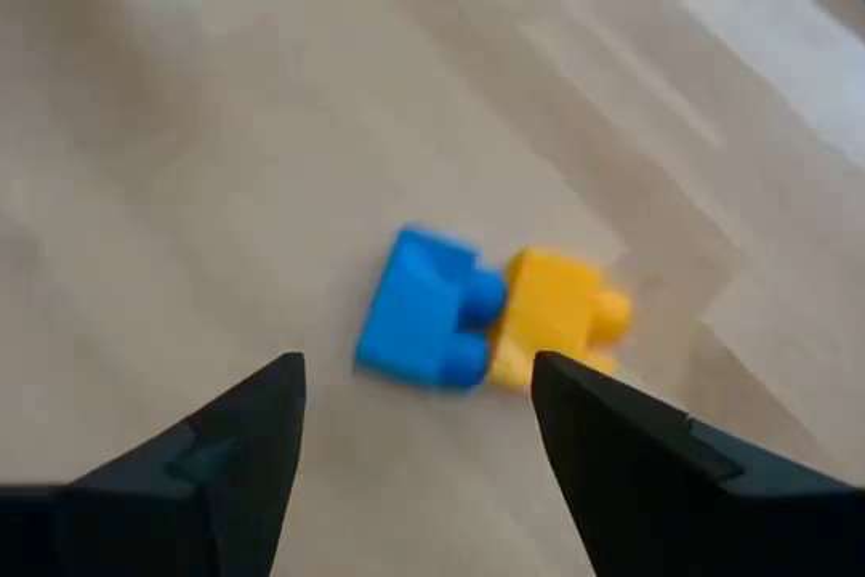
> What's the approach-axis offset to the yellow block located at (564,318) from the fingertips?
The yellow block located at (564,318) is 4.7 inches ahead.
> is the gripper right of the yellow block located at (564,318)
no
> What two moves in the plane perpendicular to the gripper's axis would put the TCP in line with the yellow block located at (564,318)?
In the gripper's own frame, pointing the fingers straight at the yellow block located at (564,318) calls for a shift of 2.8 inches to the right and 1.5 inches down.
